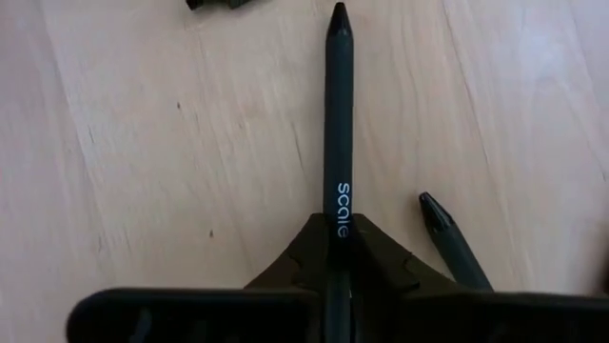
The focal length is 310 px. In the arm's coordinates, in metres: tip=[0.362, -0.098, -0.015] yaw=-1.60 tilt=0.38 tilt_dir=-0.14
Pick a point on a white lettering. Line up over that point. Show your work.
White lettering: pixel (343, 203)
Going straight down, the gripper lands at: (335, 228)
Offset right in the picture ≈ 0.001 m
Offset up in the picture ≈ 0.010 m
Picture right, in the arm's axes = (cos(yaw), sin(yaw)) = (cos(-1.60), sin(-1.60)) = (-0.029, -1.000)
Picture up, in the arm's axes = (-sin(yaw), cos(yaw)) = (1.000, -0.029)
Move = offset right × picture right + offset up × picture up = 0.001 × (-0.029, -1.000) + 0.010 × (1.000, -0.029) = (0.010, -0.001) m
Goal = tip + move = (0.362, -0.098) + (0.010, -0.001) = (0.372, -0.099) m
Length of the move = √(0.010² + (-0.001)²) = 0.010 m
Lined up to begin with (within 0.02 m)? 0.010 < 0.02, so yes
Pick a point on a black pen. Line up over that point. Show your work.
Black pen: pixel (339, 113)
Going straight down, the gripper lands at: (335, 228)
Offset right in the picture ≈ -0.001 m
Offset up in the picture ≈ 0.038 m
Picture right, in the arm's axes = (cos(yaw), sin(yaw)) = (cos(-1.60), sin(-1.60)) = (-0.029, -1.000)
Picture up, in the arm's axes = (-sin(yaw), cos(yaw)) = (1.000, -0.029)
Move = offset right × picture right + offset up × picture up = -0.001 × (-0.029, -1.000) + 0.038 × (1.000, -0.029) = (0.038, 0.000) m
Goal = tip + move = (0.362, -0.098) + (0.038, 0.000) = (0.400, -0.098) m
Length of the move = √(0.038² + 0.000²) = 0.038 m
Lined up to begin with (within 0.02 m)? 0.038 ≥ 0.02, so no
